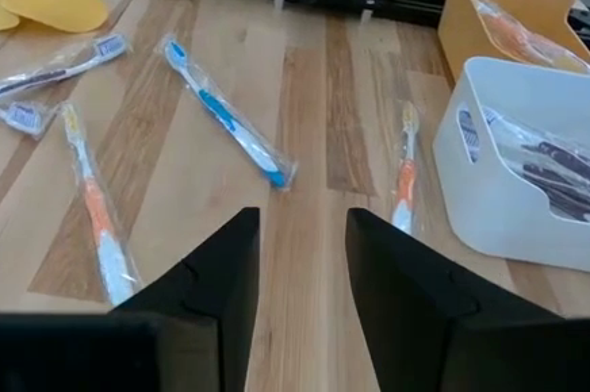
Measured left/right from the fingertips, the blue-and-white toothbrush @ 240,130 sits 2.9 cm left.
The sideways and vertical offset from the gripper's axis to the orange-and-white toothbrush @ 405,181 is 10.2 cm right and 9.0 cm down.
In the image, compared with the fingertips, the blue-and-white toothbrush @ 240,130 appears higher.
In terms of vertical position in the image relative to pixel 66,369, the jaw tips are further up.
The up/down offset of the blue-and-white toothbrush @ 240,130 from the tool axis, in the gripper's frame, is 5.4 cm down.
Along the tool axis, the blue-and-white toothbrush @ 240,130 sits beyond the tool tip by 24.5 cm.
